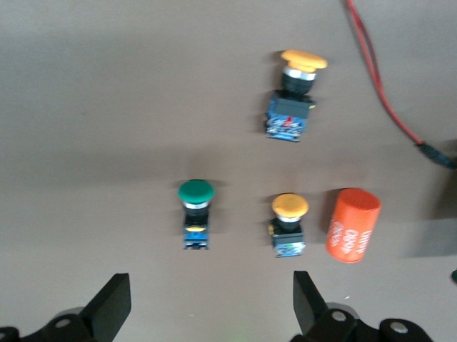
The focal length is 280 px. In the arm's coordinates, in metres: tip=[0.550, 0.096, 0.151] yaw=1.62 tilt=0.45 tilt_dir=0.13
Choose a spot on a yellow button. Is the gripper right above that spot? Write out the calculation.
Yellow button: at (288, 224)
Going straight down, the gripper lands at: (215, 156)
Offset right in the picture ~ 0.082 m
Offset up in the picture ~ -0.076 m
Picture right, in the arm's axes = (cos(yaw), sin(yaw)) = (cos(1.62), sin(1.62)) = (-0.049, 0.999)
Picture up, in the arm's axes = (-sin(yaw), cos(yaw)) = (-0.999, -0.049)
Move = offset right * picture right + offset up * picture up = 0.082 * (-0.049, 0.999) + (-0.076) * (-0.999, -0.049) = (0.072, 0.086) m
Target = tip + move = (0.550, 0.096) + (0.072, 0.086) = (0.622, 0.182) m
Distance to move = sqrt(0.072**2 + 0.086**2) = 0.112 m
Lined up (within 0.02 m)? 0.112 >= 0.02, so no
